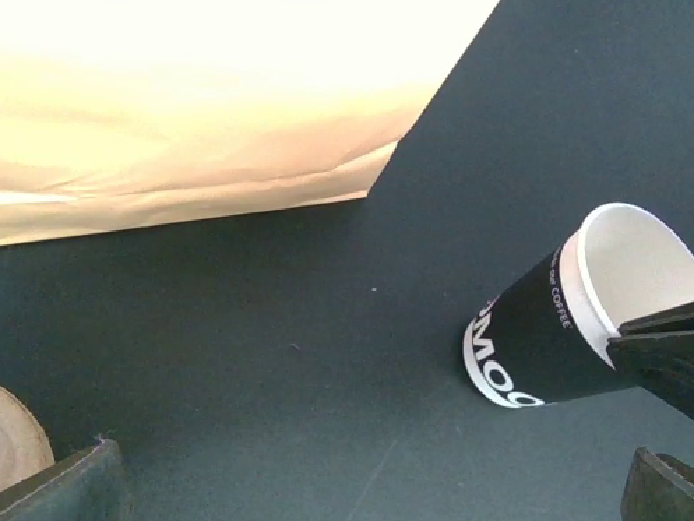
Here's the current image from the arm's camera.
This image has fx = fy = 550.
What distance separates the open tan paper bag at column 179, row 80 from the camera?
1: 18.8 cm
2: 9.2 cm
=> 1
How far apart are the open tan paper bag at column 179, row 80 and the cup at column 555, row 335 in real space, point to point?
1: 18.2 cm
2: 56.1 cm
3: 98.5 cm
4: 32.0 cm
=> 1
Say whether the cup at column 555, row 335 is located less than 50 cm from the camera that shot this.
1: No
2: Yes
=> 2
